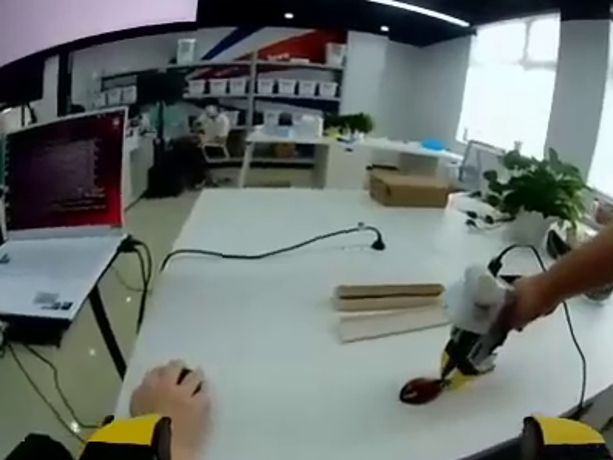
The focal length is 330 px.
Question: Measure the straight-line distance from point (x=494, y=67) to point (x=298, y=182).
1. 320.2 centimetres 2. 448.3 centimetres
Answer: 1

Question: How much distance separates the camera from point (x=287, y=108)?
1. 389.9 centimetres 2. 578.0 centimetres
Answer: 2

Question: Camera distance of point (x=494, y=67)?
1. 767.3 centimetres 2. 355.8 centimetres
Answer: 2

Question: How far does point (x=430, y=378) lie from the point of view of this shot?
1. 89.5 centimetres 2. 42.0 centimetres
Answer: 2

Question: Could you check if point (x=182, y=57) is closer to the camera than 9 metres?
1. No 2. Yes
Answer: 2

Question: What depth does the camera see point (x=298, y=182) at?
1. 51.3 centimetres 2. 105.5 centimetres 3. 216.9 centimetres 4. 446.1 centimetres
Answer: 4

